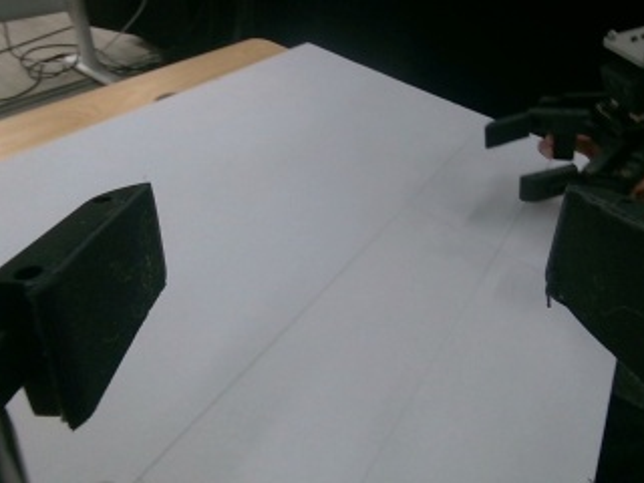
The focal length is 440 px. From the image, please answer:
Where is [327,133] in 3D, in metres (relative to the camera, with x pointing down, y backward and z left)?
(-0.121, -0.490, -0.006)

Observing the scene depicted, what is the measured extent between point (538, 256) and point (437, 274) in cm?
10.6

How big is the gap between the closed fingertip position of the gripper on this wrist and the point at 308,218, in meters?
0.275

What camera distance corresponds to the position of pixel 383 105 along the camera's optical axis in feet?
1.851

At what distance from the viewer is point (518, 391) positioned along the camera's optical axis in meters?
0.284

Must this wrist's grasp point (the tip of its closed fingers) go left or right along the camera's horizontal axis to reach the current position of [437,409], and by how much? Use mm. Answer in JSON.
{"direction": "right", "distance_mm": 65}

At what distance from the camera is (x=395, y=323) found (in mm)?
311

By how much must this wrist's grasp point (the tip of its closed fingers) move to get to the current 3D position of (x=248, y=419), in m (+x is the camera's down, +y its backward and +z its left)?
(0.105, -0.139, 0.048)

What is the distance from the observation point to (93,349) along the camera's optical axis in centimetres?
7.1

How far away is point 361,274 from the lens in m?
0.341

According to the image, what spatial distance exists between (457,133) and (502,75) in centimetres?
63.6

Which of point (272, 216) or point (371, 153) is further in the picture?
point (371, 153)

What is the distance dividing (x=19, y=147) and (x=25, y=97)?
1.636m

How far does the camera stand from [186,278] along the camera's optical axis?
0.314m

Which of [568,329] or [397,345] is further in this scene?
[568,329]

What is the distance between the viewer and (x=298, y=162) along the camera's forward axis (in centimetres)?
44.3

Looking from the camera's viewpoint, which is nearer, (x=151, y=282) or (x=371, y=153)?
(x=151, y=282)

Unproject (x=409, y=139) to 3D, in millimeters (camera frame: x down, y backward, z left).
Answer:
(-118, -507, -102)

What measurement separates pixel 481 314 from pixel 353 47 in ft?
4.205

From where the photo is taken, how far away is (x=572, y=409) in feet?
0.916

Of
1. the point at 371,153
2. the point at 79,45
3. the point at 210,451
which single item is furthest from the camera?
the point at 79,45

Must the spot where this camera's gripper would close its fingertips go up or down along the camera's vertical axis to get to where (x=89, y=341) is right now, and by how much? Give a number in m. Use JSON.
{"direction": "down", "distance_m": 0.020}

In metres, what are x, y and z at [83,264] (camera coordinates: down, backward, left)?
(0.004, -0.069, 0.037)

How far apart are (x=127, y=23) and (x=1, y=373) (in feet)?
7.127

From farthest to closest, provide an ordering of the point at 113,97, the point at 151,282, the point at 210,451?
1. the point at 113,97
2. the point at 210,451
3. the point at 151,282

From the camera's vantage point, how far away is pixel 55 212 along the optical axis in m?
0.343

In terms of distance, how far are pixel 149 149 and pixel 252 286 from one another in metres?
0.197
